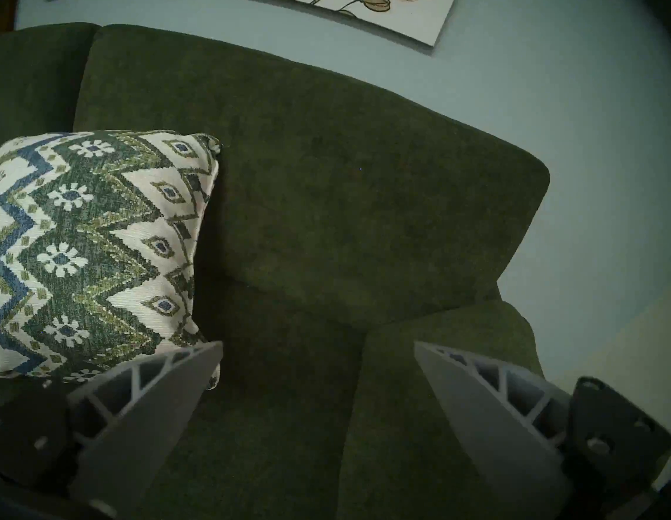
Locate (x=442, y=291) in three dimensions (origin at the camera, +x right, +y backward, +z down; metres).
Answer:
(0.199, -0.527, 0.057)

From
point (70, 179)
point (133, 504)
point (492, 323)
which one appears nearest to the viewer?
point (133, 504)

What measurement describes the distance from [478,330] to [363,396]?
203mm

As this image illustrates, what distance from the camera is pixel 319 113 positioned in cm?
47.4

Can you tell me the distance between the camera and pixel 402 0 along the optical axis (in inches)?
22.69

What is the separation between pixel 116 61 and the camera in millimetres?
472

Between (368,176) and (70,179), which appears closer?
(70,179)

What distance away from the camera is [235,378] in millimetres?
452

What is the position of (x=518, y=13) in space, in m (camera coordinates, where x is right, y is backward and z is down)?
(0.433, -0.540, -0.576)

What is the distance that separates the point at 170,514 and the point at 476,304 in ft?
1.782

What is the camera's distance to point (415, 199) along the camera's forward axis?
1.604 feet

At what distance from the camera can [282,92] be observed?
1.551 feet

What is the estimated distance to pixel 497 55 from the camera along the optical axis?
2.023ft

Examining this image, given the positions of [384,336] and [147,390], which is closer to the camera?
[147,390]

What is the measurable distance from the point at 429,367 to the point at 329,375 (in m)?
0.452

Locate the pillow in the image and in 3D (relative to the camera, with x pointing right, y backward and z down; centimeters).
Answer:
(78, 248), at (-29.9, -28.4, -1.5)

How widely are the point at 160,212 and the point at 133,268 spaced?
87 millimetres

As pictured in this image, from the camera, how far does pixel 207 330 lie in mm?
499
